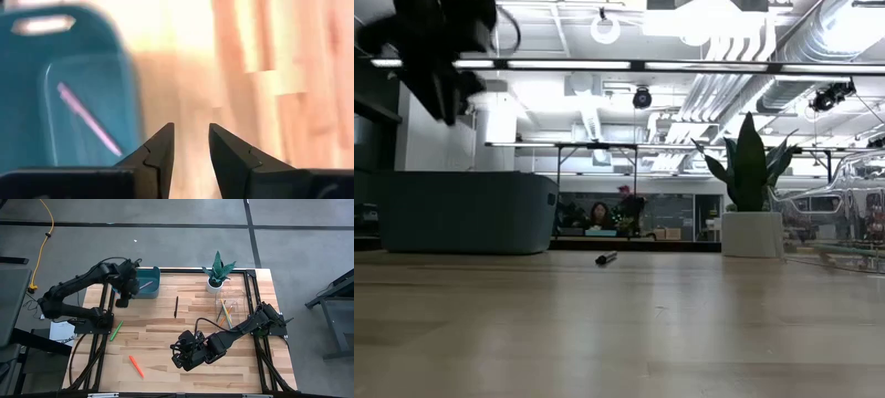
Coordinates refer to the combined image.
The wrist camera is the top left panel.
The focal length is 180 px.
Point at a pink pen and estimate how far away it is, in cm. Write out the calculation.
Location: (88, 119)
Edges: (58, 85), (120, 156)
Span in pixels = √((120 - 58)² + (156 - 85)²) = 94 px
Actual span ≈ 14.9 cm
Distance from the camera = focal length · actual span / span in pixels = 180 · 14.9 / 94 = 28.5 cm
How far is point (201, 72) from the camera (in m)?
0.281
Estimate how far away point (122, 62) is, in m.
0.281
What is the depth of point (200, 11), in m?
0.277
